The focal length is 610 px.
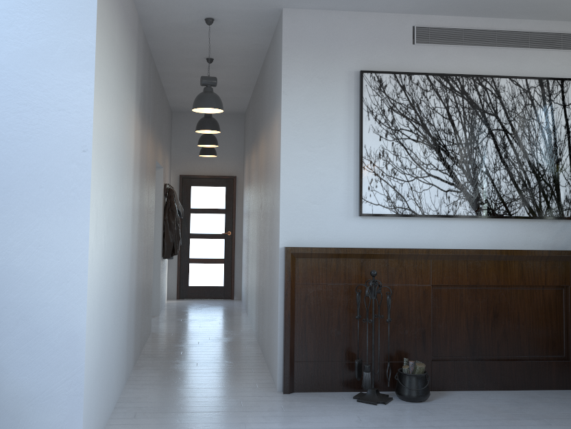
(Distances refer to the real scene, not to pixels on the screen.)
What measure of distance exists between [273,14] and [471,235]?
2.66 meters

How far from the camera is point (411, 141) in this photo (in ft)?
17.6

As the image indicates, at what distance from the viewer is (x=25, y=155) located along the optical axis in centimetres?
344

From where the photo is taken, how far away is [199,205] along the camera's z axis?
10795mm

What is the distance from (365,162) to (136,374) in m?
2.86

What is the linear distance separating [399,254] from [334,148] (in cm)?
108

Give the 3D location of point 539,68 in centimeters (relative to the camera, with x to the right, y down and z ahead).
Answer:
(231, -133, 555)

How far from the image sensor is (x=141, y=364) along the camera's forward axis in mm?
6057

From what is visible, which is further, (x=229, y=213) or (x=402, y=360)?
(x=229, y=213)

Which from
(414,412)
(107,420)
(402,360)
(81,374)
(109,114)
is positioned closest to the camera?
(81,374)

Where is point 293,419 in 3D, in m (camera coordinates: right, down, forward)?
(0.06, 1.49, 4.55)

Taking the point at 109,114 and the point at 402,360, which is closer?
the point at 109,114

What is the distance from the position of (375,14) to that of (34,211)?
3.44 metres

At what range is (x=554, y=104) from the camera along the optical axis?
5.53 m

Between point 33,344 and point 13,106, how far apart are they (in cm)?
137

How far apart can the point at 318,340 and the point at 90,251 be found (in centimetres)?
239

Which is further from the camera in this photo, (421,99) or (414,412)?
(421,99)

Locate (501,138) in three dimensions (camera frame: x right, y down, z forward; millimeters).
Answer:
(1926, -676, 5468)

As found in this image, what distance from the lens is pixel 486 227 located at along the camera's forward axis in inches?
216

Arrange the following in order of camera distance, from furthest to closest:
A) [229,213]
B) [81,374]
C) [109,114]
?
[229,213]
[109,114]
[81,374]

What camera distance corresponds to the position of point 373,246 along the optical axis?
535cm

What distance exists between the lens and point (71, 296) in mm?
3473

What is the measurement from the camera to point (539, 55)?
18.2ft
